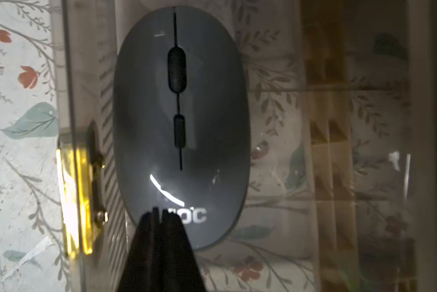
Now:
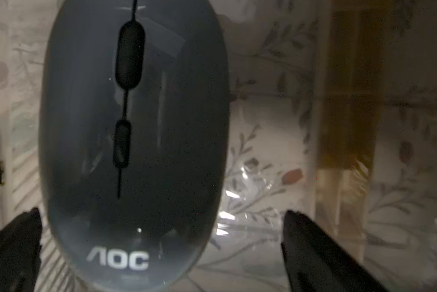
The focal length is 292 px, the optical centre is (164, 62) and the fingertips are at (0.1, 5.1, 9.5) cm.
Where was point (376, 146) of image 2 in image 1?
[349, 124]
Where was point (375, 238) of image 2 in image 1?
[363, 195]
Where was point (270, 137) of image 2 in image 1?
[265, 121]
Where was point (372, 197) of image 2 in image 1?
[352, 164]
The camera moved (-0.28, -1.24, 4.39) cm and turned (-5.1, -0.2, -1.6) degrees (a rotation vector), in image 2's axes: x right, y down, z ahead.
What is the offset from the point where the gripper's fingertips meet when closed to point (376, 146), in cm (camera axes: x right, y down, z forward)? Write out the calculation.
Same point in image 1: (349, 124)
Lens distortion: small
Without the rotation = (349, 124) rotated by (5.1, 0.2, 1.6) degrees = (346, 102)
Shift in y = 102 - 146 = -44 px
Pixels from centre = 102 - 62 = 40 px
Depth = (focal length * move down - pixels from centre * move ahead) / shift = (292 * (-1.24) - 40 * 4.39) / (-44) = (-362.08 - 175.6) / (-44) = -537.68 / (-44) = 12.2 cm
Right of the camera ~ 8.9 cm
Down from the camera ~ 3.3 cm
Offset = (right, down, depth) - fingertips = (8.9, 3.3, 12.2) - (0.1, 5.1, 9.5) = (8.8, -1.8, 2.7) cm
Would closing now pinch that exact spot? no
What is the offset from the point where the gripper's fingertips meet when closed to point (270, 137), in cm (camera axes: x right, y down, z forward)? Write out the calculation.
Same point in image 1: (265, 121)
Lens distortion: small
Without the rotation = (265, 121) rotated by (5.1, 0.2, 1.6) degrees = (263, 97)
Shift in y = 97 - 137 = -40 px
Pixels from centre = 97 - 62 = 35 px
Depth = (focal length * move down - pixels from centre * move ahead) / shift = (292 * (-1.24) - 35 * 4.39) / (-40) = (-362.08 - 153.65) / (-40) = -515.73 / (-40) = 12.9 cm
Right of the camera ~ 4.7 cm
Down from the camera ~ 3.1 cm
Offset = (right, down, depth) - fingertips = (4.7, 3.1, 12.9) - (0.1, 5.1, 9.5) = (4.6, -2.0, 3.4) cm
Would closing now pinch that exact spot? no
